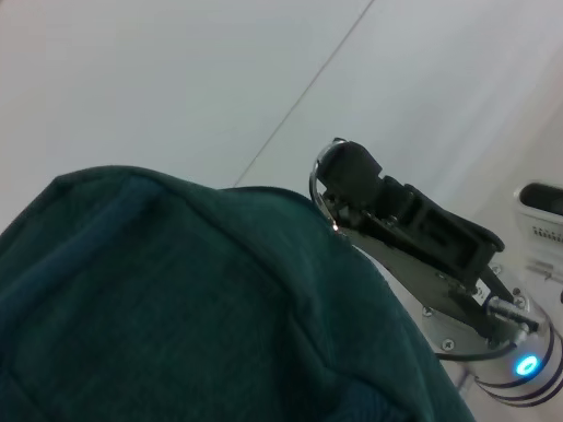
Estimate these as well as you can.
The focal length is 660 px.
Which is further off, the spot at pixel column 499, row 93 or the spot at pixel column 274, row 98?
spot at pixel column 499, row 93
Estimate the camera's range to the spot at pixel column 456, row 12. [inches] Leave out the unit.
34.5
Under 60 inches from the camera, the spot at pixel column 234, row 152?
Yes.
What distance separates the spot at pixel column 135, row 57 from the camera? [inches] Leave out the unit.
19.7
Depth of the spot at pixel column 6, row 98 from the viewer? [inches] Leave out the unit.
17.3
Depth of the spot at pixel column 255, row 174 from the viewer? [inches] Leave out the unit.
28.9
